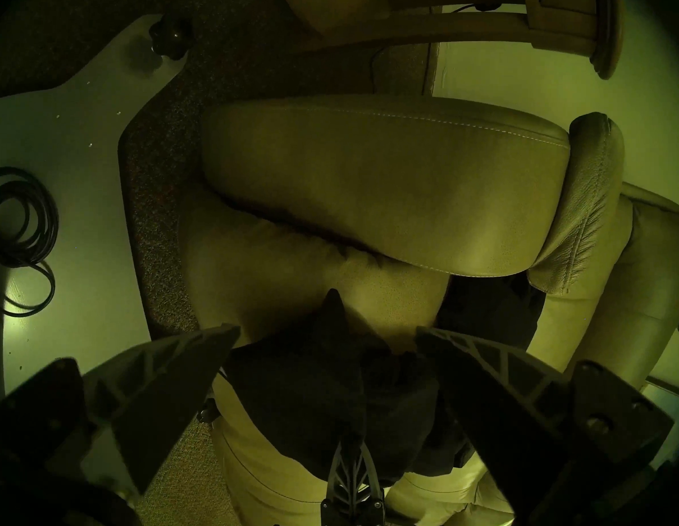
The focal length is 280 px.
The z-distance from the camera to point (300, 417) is 9 in.
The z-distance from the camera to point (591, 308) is 25 in.
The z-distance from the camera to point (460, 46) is 42 in.
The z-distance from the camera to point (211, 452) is 32 in.
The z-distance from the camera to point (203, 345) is 3 in.
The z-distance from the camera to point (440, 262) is 9 in.
